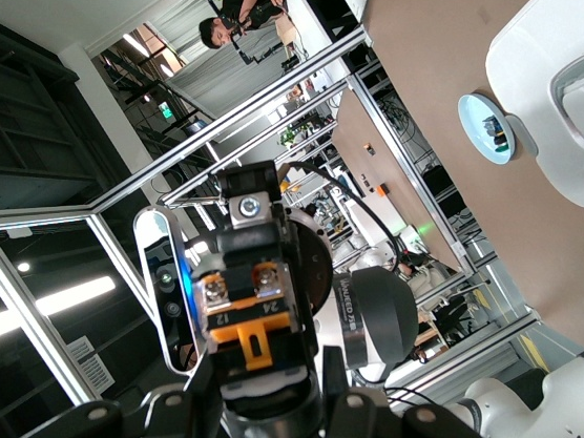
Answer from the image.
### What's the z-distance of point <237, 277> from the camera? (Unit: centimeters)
The depth is 12.9 centimeters.

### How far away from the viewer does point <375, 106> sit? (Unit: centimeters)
It's about 213.7 centimeters away.

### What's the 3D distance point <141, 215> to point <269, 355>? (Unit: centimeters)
It comes to 17.7 centimeters.

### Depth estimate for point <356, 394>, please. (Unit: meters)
Estimated at 0.118 meters.

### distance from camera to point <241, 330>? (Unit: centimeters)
Depth: 12.4 centimeters.

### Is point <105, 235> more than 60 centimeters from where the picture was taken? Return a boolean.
True

